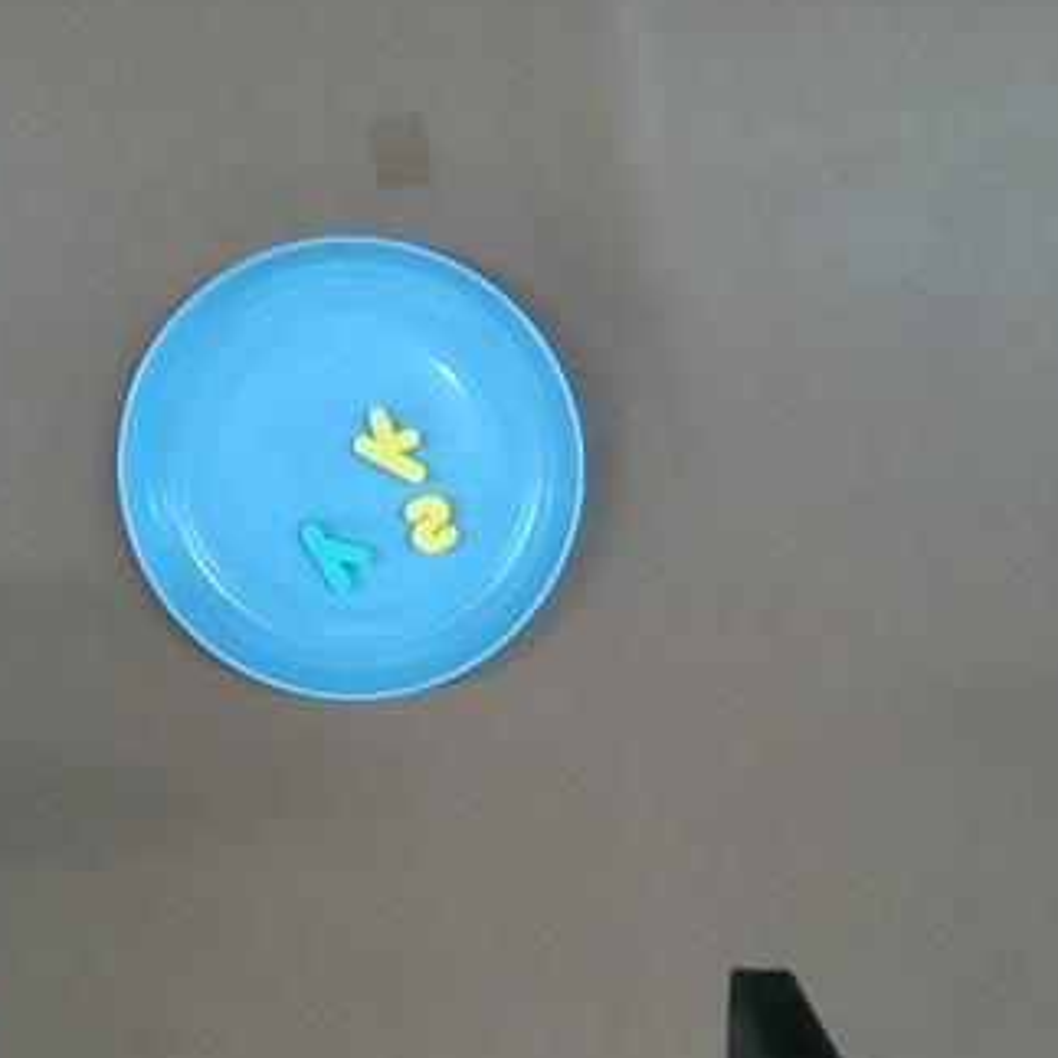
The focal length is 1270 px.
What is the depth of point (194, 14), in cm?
53.6
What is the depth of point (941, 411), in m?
0.561
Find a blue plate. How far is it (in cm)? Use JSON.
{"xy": [352, 555], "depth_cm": 55.9}
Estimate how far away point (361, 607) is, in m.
0.566
